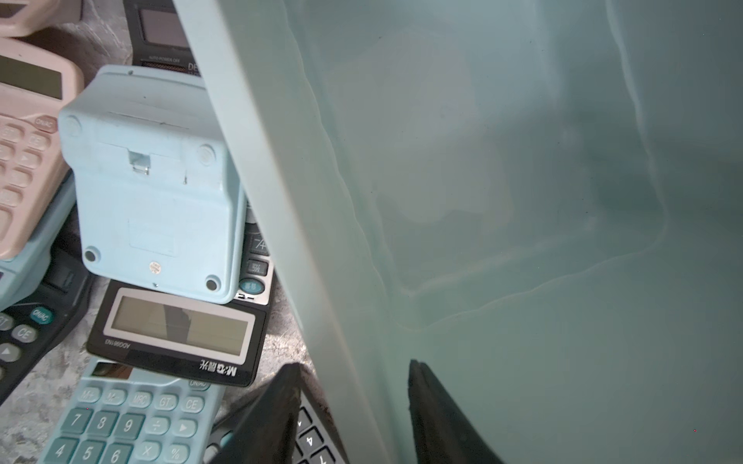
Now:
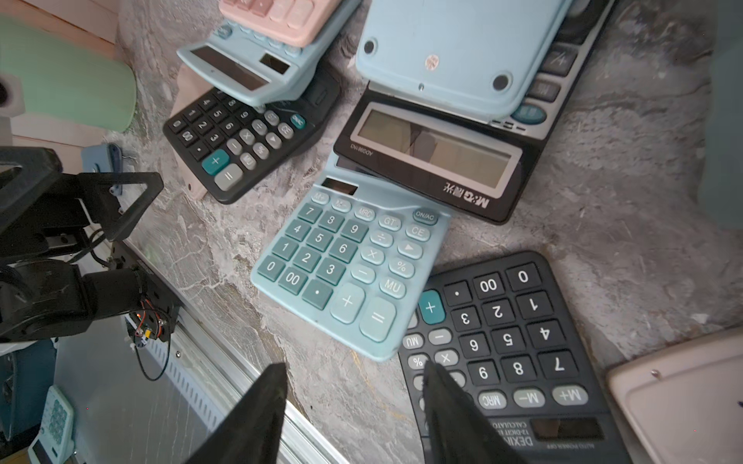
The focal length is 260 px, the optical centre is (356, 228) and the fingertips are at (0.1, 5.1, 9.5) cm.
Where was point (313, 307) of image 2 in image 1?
out of view
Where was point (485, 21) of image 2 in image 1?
[185, 238]
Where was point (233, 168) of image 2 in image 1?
out of view
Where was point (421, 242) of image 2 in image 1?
[195, 415]
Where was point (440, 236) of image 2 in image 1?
[213, 401]
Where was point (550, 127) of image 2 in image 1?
[269, 295]
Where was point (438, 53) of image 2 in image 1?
[157, 260]
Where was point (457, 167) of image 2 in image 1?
[208, 342]
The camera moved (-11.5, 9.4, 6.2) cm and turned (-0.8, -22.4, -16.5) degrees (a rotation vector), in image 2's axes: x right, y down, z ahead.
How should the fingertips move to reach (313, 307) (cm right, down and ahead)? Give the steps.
Match in image 1: out of view, so can't triangulate
Depth by eye ≈ 16.5 cm
Right of the camera ≈ -2.8 cm
Down from the camera ≈ 4.7 cm
Offset = (right, down, depth) - fingertips = (-2.8, 4.7, 16.5) - (0.1, 5.1, 9.5) = (-2.9, -0.4, 7.0) cm
Would the fingertips close on that exact spot? no
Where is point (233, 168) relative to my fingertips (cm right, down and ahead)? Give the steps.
Match in image 1: out of view, so can't triangulate
Depth by eye ≈ 22.5 cm
Right of the camera ≈ -10.6 cm
Down from the camera ≈ -4.9 cm
Offset = (right, down, depth) - fingertips = (-10.6, -4.9, 22.5) - (0.1, 5.1, 9.5) = (-10.7, -10.0, 13.0) cm
Would the fingertips close on that exact spot? no
